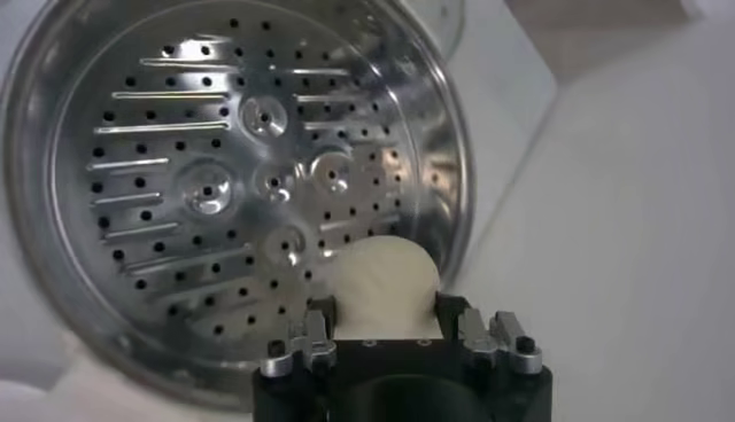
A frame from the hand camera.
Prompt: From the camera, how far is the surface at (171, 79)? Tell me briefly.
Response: 268 mm or so.

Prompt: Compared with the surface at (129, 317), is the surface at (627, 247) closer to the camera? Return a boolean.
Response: false

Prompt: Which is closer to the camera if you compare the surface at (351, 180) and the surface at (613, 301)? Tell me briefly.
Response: Should be the surface at (351, 180).

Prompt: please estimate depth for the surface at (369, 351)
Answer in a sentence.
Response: The depth is 157 mm.

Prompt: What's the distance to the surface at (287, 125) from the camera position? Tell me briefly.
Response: 311 mm, roughly.

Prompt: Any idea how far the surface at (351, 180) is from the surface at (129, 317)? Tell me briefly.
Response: Close to 194 mm.

